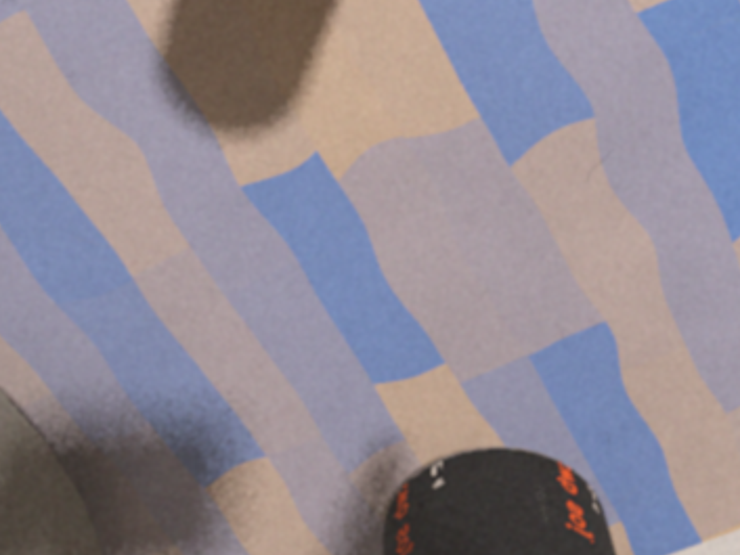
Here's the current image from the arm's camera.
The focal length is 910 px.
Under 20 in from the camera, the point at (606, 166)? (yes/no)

yes

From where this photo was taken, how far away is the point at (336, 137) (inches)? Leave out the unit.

9.7

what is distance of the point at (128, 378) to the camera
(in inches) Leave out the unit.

11.3

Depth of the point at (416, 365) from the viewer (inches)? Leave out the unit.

11.1

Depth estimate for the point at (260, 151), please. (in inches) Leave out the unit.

9.8

